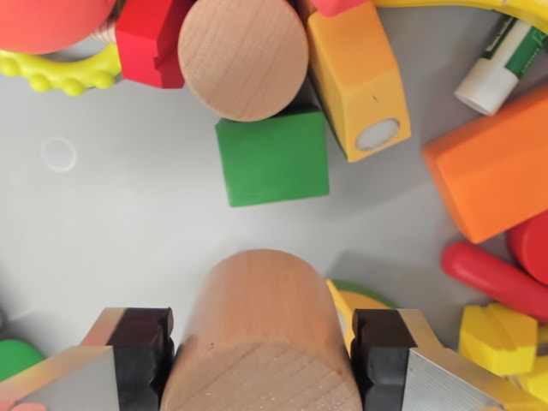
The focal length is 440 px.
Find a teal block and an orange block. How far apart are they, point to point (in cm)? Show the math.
Teal block: pixel (272, 157), depth ~ 16.7 cm
Orange block: pixel (488, 167), depth ~ 18.0 cm
Difference in the image plane ~ 8.8 cm
Depth difference = 18.0 - 16.7 = 1.3 cm
Total distance = sqrt(difference in the image plane**2 + depth difference**2) = sqrt(8.8**2 + 1.3**2) = 8.9 cm
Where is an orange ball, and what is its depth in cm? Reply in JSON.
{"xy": [35, 26], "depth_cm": 13.4}
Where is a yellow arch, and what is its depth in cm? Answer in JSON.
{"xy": [533, 13], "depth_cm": 15.4}
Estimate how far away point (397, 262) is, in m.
0.215
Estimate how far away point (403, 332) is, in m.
0.099
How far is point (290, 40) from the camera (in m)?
0.141
